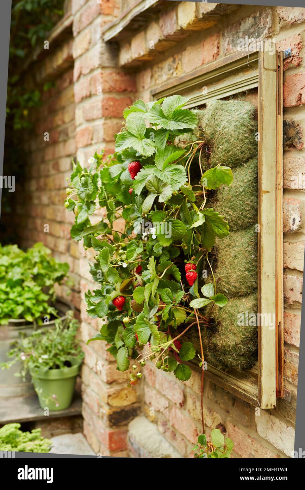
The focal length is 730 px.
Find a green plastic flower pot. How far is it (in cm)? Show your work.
Position in the image: (56, 385)
Edges: (39, 403), (81, 360)
Apparent size = sqrt((81 - 39)**2 + (403 - 360)**2) = 60 px
Physical size ~ 18.5 cm
Distance from the camera = focal length * physical size / apparent size = 730 * 18.5 / 60 = 225.1 cm
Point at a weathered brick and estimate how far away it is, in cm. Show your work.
Position in the image: (247, 30)
Edges: (222, 45), (272, 16)
Apparent size = sqrt((272 - 222)**2 + (45 - 16)**2) = 58 px
Physical size ~ 11.1 cm
Distance from the camera = focal length * physical size / apparent size = 730 * 11.1 / 58 = 139.7 cm
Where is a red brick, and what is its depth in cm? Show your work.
Position in the image: (248, 444)
Edges: (228, 431), (279, 457)
Apparent size = sqrt((279 - 228)**2 + (457 - 431)**2) = 57 px
Physical size ~ 11.7 cm
Distance from the camera = focal length * physical size / apparent size = 730 * 11.7 / 57 = 149.8 cm
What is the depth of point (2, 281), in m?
2.338
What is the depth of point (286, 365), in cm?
135.9
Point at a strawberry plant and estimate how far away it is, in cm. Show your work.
Position in the image: (150, 237)
Edges: (136, 381), (150, 102)
Apparent size = sqrt((150 - 136)**2 + (381 - 102)**2) = 279 px
Physical size ~ 54.6 cm
Distance from the camera = focal length * physical size / apparent size = 730 * 54.6 / 279 = 142.9 cm
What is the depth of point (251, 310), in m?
1.377
